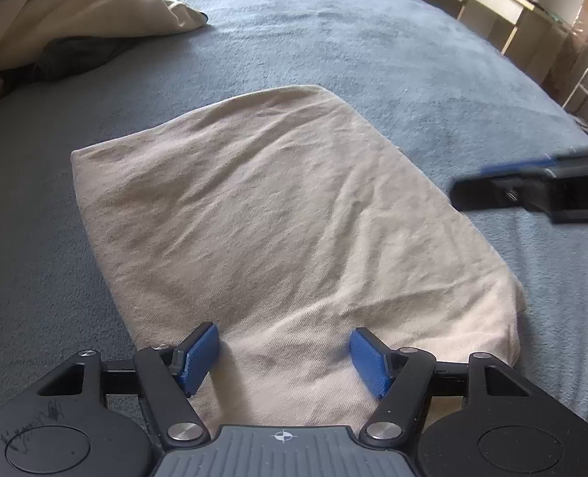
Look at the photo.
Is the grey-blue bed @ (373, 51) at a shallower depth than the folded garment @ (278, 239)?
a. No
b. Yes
a.
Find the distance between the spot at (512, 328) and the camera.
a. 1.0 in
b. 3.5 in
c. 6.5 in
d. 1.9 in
c.
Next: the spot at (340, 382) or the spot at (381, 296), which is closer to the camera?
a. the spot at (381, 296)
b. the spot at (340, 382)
b.
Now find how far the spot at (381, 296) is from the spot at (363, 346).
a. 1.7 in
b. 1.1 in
a.
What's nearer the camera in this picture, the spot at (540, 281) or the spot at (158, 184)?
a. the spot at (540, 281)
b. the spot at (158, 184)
b.
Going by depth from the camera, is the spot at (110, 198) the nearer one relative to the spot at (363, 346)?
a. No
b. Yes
a.
